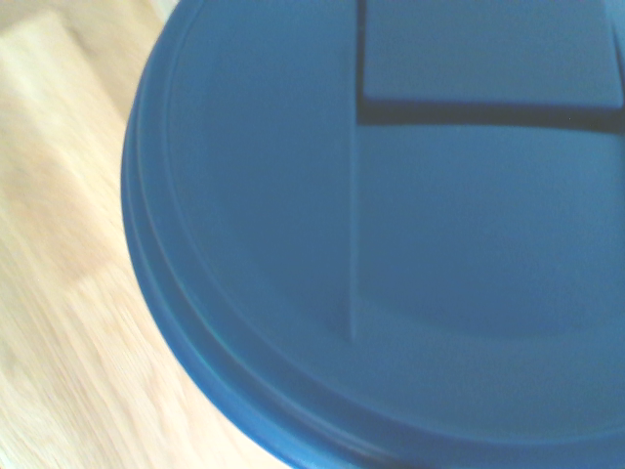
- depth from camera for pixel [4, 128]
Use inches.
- 14.6in
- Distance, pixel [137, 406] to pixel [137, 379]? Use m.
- 0.016m
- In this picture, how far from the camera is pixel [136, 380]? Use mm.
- 353mm
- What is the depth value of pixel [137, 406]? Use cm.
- 35.1cm
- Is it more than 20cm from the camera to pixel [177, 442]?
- Yes
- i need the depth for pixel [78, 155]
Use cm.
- 37.0cm
